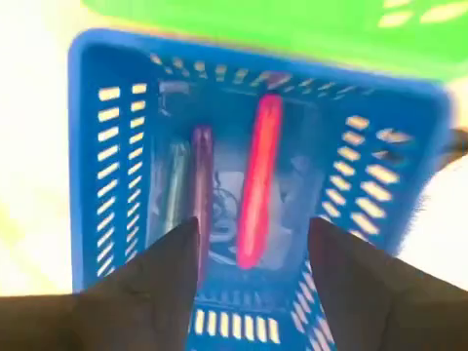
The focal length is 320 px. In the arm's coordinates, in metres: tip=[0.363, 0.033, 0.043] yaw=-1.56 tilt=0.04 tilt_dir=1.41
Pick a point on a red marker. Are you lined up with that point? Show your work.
Red marker: at (255, 180)
Going straight down, the gripper lands at: (251, 183)
Gap right in the picture ≈ 0.002 m
Gap up in the picture ≈ 0.002 m
Picture right, in the arm's axes = (cos(yaw), sin(yaw)) = (cos(-1.56), sin(-1.56)) = (0.011, -1.000)
Picture up, in the arm's axes = (-sin(yaw), cos(yaw)) = (1.000, 0.011)
Move = gap right × picture right + gap up × picture up = 0.002 × (0.011, -1.000) + 0.002 × (1.000, 0.011) = (0.002, -0.002) m
New position = tip + move = (0.363, 0.033) + (0.002, -0.002) = (0.365, 0.031) m
Distance to move = √(0.002² + (-0.002)²) = 0.003 m
Lined up (within 0.02 m)? 0.003 < 0.02, so yes
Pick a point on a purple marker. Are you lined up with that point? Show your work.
Purple marker: at (200, 185)
Going straight down, the gripper lands at: (251, 183)
Gap right in the picture ≈ -0.025 m
Gap up in the picture ≈ -0.003 m
Picture right, in the arm's axes = (cos(yaw), sin(yaw)) = (cos(-1.56), sin(-1.56)) = (0.011, -1.000)
Picture up, in the arm's axes = (-sin(yaw), cos(yaw)) = (1.000, 0.011)
Move = gap right × picture right + gap up × picture up = -0.025 × (0.011, -1.000) + (-0.003) × (1.000, 0.011) = (-0.003, 0.025) m
New position = tip + move = (0.363, 0.033) + (-0.003, 0.025) = (0.360, 0.058) m
Distance to move = √((-0.003)² + 0.025²) = 0.025 m
Lined up (within 0.02 m)? 0.025 ≥ 0.02, so no
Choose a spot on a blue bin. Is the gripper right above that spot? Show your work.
Blue bin: at (101, 167)
Going straight down, the gripper lands at: (251, 183)
Gap right in the picture ≈ -0.056 m
Gap up in the picture ≈ 0.020 m
Picture right, in the arm's axes = (cos(yaw), sin(yaw)) = (cos(-1.56), sin(-1.56)) = (0.011, -1.000)
Picture up, in the arm's axes = (-sin(yaw), cos(yaw)) = (1.000, 0.011)
Move = gap right × picture right + gap up × picture up = -0.056 × (0.011, -1.000) + 0.020 × (1.000, 0.011) = (0.019, 0.056) m
New position = tip + move = (0.363, 0.033) + (0.019, 0.056) = (0.382, 0.089) m
Distance to move = √(0.019² + 0.056²) = 0.059 m
Lined up (within 0.02 m)? 0.059 ≥ 0.02, so no
